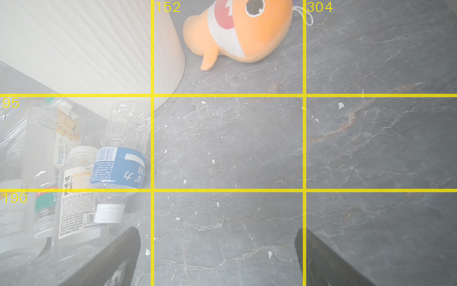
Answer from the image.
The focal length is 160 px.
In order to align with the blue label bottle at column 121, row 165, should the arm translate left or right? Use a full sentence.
To reach the blue label bottle at column 121, row 165, the hand has to go left.
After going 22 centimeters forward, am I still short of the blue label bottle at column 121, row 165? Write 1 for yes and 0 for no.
0
